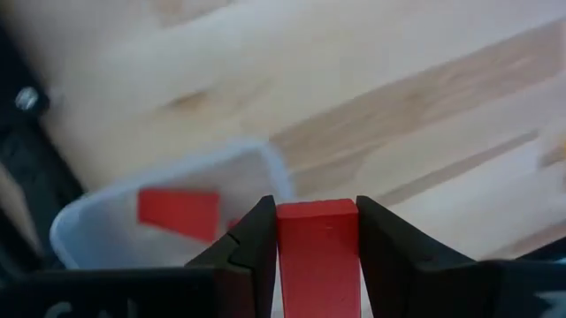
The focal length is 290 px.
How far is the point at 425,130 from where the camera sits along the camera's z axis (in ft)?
0.827

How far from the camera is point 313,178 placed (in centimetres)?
24.6

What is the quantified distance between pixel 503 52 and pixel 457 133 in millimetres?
76

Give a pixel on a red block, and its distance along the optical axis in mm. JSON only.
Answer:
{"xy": [318, 247], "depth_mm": 94}

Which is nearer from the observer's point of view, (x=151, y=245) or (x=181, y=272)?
(x=181, y=272)

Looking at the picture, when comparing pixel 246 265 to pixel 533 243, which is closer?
pixel 246 265

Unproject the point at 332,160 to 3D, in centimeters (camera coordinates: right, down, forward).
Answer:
(3.9, -0.1, 24.4)

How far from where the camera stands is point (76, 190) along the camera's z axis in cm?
20.7

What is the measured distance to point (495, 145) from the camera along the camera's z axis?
0.894 ft

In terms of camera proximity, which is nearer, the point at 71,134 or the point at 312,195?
the point at 71,134

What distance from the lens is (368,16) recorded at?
0.697 ft

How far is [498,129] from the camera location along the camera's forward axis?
0.876 feet

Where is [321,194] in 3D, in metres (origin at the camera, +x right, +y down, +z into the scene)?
(0.031, 0.029, 0.252)

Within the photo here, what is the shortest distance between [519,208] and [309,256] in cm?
32.3

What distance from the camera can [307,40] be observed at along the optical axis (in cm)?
21.0

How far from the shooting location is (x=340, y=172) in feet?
0.816

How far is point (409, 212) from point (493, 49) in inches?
6.28

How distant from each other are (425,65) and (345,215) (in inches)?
7.71
